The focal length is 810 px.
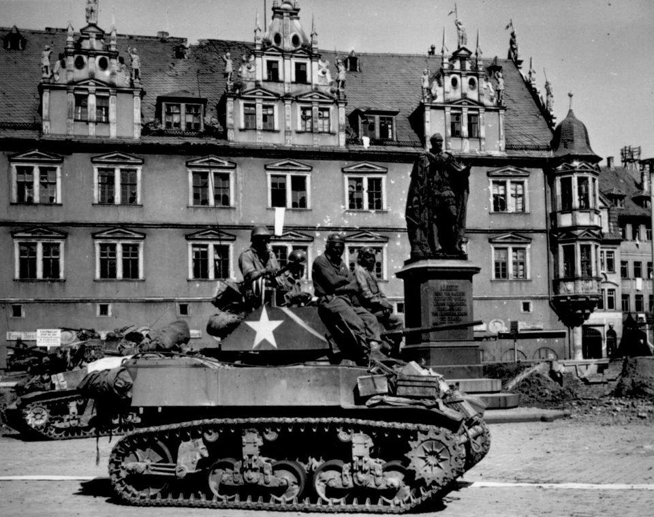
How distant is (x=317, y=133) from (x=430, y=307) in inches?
894

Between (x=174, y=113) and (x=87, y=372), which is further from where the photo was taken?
(x=174, y=113)

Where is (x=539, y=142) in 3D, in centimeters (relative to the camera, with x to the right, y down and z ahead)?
(1095, -596, 4162)

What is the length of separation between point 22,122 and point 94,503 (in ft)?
97.7

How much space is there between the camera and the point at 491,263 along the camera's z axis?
131 feet

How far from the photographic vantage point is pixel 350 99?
1606 inches

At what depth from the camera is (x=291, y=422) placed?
9023 mm

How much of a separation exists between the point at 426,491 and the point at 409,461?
1.39 ft

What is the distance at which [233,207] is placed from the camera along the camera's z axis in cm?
3731

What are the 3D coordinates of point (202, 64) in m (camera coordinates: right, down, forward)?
(-6.27, -9.79, 40.78)

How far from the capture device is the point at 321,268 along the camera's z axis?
10844 mm

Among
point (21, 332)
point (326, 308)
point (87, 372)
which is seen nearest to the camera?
point (326, 308)

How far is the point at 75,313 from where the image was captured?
116 ft

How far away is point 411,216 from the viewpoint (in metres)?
17.2

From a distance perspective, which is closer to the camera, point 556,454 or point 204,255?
point 556,454

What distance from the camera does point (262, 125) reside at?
3738 cm

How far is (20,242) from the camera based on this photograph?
1389 inches

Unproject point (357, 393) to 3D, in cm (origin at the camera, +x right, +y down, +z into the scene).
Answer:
(35, 152, 912)

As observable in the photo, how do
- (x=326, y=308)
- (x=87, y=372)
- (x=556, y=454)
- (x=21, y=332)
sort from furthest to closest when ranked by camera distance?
(x=21, y=332) → (x=87, y=372) → (x=556, y=454) → (x=326, y=308)

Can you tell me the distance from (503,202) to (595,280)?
598 centimetres

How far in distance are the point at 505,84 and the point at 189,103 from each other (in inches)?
704

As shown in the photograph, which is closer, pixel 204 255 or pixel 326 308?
pixel 326 308

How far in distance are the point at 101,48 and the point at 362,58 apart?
46.4ft
